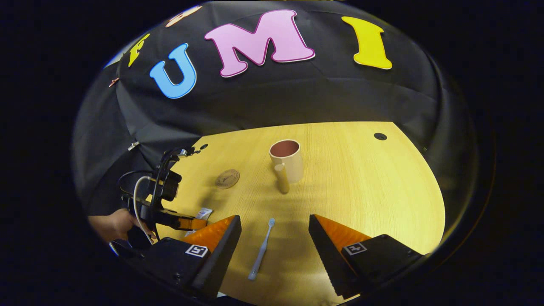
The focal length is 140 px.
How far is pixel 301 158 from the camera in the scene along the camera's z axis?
1.065ft

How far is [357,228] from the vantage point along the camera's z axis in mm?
199

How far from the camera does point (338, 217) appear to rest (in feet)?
0.771

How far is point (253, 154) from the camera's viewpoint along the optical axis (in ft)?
1.695

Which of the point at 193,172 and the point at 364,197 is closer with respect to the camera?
the point at 364,197

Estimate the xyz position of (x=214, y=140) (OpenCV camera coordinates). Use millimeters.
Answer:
(-324, -108, 726)

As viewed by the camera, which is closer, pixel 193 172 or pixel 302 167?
pixel 302 167

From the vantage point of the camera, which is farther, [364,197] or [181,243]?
[364,197]

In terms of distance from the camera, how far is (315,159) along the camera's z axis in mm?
406

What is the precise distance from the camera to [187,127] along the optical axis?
70.9 cm

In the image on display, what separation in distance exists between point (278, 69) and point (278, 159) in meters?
0.375

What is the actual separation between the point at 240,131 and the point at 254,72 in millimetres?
385

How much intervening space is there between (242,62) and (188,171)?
0.568 metres

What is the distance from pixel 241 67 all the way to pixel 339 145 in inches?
18.85

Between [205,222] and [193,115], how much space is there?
0.622m

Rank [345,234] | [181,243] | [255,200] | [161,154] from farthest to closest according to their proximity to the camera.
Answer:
[161,154]
[255,200]
[345,234]
[181,243]

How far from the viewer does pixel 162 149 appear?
2.441ft

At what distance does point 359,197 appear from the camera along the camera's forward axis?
0.255 meters

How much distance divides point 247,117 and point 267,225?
53.1cm

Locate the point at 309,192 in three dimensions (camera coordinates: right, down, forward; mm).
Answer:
(92, 97, 314)

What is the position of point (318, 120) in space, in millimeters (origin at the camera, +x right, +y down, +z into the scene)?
(210, -185, 571)

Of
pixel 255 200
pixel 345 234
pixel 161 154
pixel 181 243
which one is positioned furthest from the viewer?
pixel 161 154

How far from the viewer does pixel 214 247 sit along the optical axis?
2.97 inches
